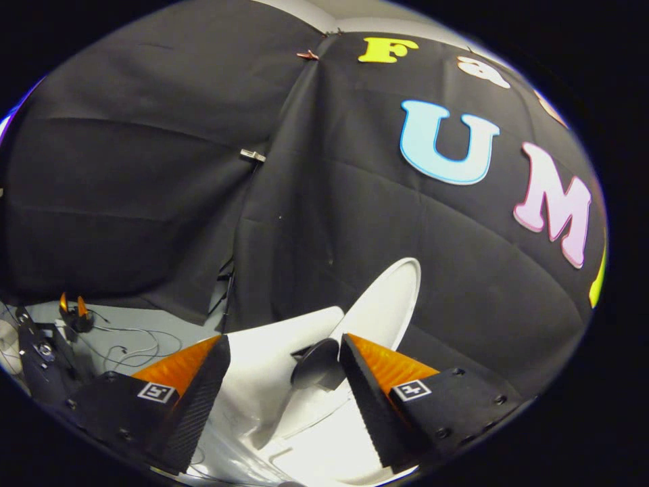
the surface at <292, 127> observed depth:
864 mm
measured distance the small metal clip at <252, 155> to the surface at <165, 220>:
475 mm
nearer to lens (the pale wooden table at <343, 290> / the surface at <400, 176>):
Not in this picture
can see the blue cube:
No
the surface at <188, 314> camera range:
948 mm
